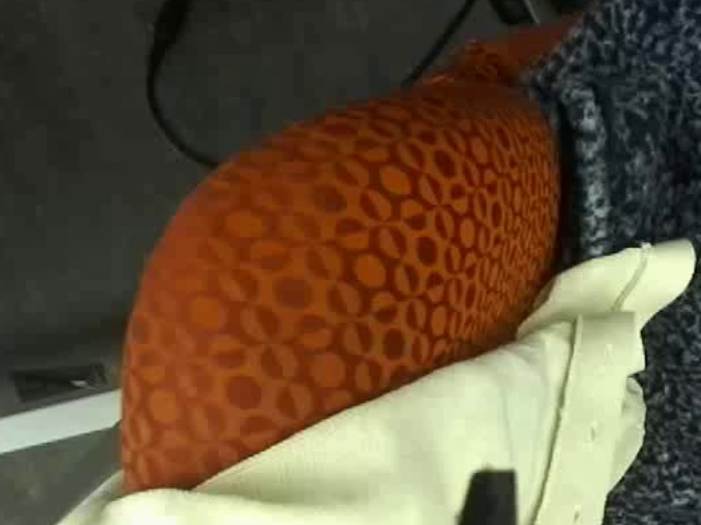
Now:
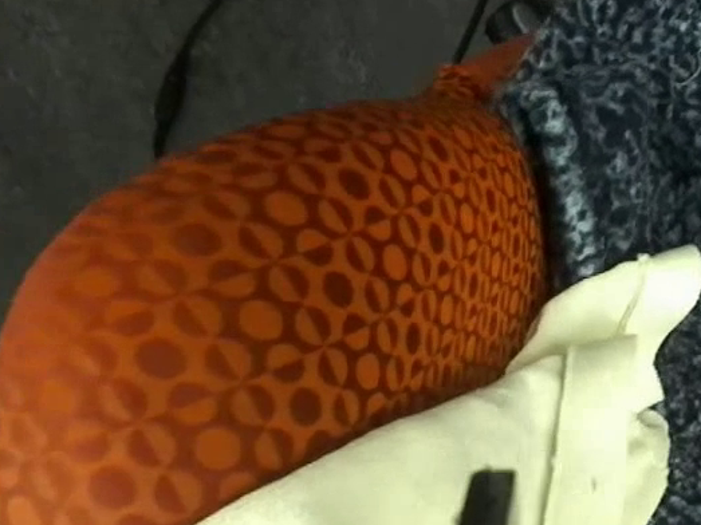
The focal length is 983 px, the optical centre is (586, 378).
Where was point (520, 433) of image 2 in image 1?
[540, 385]
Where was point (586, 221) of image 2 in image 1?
[602, 208]
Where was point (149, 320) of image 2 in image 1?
[286, 261]
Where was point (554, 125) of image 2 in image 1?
[588, 122]
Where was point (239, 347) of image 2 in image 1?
[352, 291]
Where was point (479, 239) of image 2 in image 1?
[522, 216]
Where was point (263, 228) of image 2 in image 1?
[378, 195]
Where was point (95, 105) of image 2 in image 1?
[94, 13]
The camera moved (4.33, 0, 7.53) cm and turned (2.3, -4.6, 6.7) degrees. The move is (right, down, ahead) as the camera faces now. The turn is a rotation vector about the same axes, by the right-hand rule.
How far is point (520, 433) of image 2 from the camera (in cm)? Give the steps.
In image 1: (540, 385)
Lens distortion: small
Corrected for the turn = (540, 385) rotated by (-2.3, 4.6, -6.7) degrees = (622, 425)
Parallax in x = 622 - 520 = 102 px
Pixels from centre = 622 - 586 = 36 px
Depth = (focal length · move right - pixels from centre · move ahead) / parallax = (983 · 4.33 - 36 · 7.53) / 102 = (4256.39 - 271.08) / 102 = 3985.31 / 102 = 39.1 cm
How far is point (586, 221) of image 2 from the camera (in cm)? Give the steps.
In image 1: (602, 208)
Lens distortion: small
Corrected for the turn = (602, 208) rotated by (-2.3, 4.6, -6.7) degrees = (663, 242)
Parallax in x = 663 - 586 = 77 px
Pixels from centre = 663 - 586 = 77 px
Depth = (focal length · move right - pixels from centre · move ahead) / parallax = (983 · 4.33 - 77 · 7.53) / 77 = (4256.39 - 579.81) / 77 = 3676.58 / 77 = 47.7 cm
